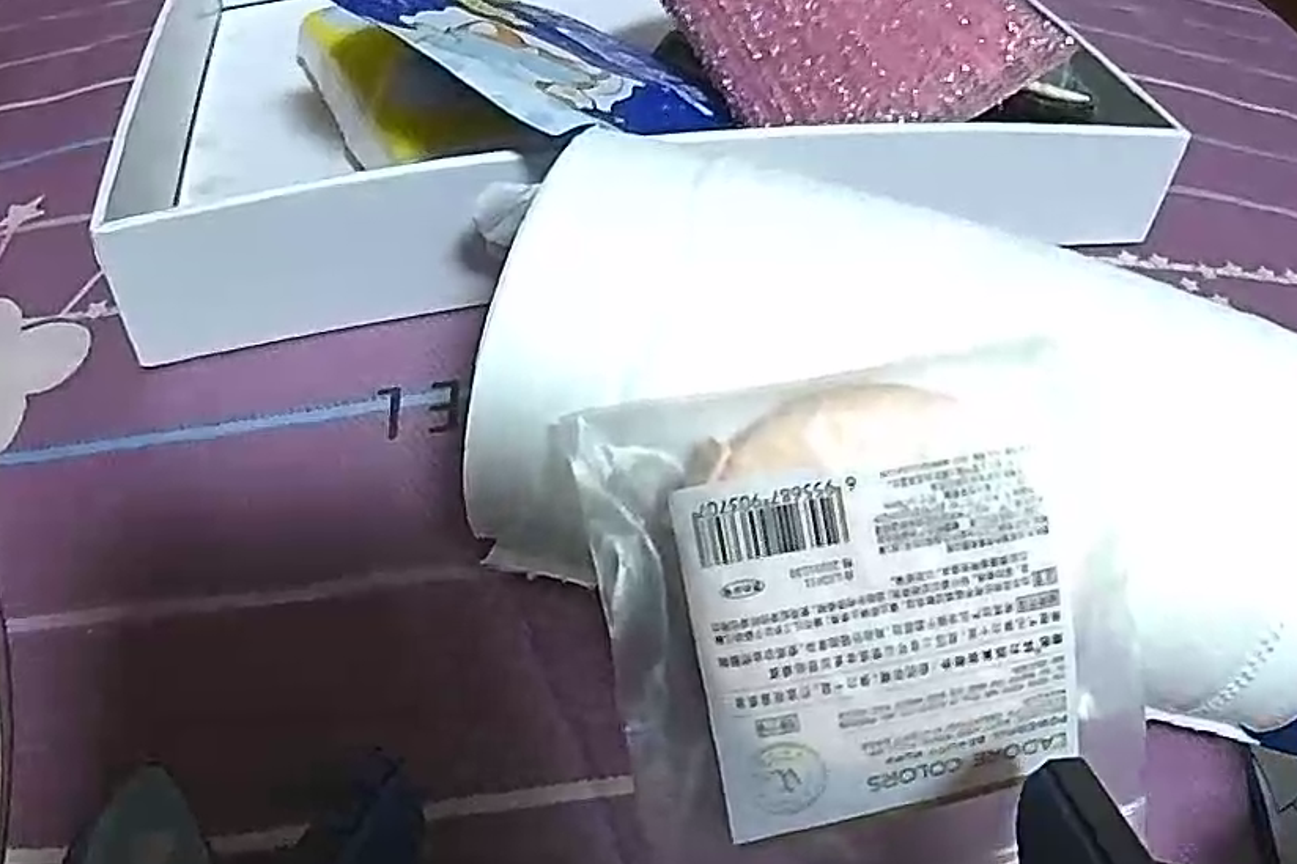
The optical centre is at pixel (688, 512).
Hey, could you tell me where the blue packet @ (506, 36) sits relative to the gripper camera? Give me x, y, z in cm, with the axes defined as x right, y forward, z up.

(-5.1, 21.0, 11.6)

Along the camera axes (x right, y forward, z up), how far is the pink sponge from the camera in each direction? Give signed values in cm.

(2.9, 21.9, 12.7)

pos of the label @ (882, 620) relative to cam, x right, y forward, z up, in cm

(2.1, 12.2, -1.4)

